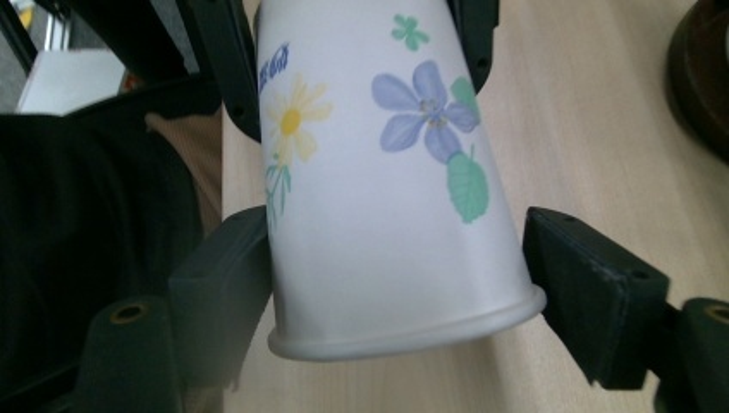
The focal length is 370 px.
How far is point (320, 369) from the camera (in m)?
0.145
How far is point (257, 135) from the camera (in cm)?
10.1
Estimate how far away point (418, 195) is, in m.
0.061
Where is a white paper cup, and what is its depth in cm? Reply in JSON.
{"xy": [401, 279], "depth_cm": 5.8}
